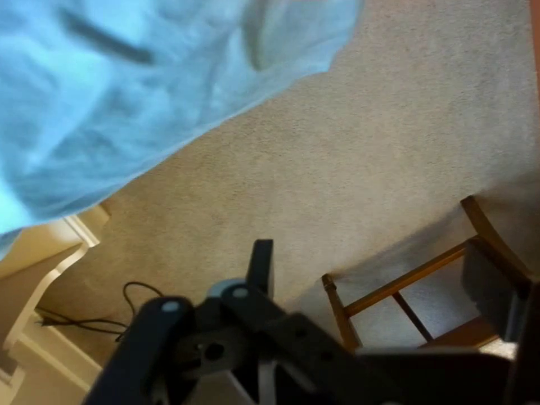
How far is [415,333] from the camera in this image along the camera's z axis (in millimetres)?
1422

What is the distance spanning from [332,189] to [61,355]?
0.89m

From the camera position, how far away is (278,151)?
1.01 metres

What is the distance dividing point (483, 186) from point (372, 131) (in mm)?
394

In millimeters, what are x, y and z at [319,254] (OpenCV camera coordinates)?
(144, 150, 1178)

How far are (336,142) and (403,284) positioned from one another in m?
0.43

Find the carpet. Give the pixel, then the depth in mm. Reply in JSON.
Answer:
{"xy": [336, 151], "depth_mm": 1029}

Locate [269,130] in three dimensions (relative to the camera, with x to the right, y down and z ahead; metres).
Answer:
(0.000, -0.173, 0.988)

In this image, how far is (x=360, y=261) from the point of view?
120.6 centimetres

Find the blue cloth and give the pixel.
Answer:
[83,135]

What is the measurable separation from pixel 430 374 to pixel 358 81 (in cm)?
93.5

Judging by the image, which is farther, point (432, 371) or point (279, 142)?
point (279, 142)

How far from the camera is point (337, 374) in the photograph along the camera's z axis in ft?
0.26

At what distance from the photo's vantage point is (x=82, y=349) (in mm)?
1267

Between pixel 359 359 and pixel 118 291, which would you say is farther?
pixel 118 291

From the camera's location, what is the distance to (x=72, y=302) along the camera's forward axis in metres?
1.17

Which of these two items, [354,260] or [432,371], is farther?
[354,260]

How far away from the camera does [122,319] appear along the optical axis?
1.22 meters

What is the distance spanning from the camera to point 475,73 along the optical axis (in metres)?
0.97
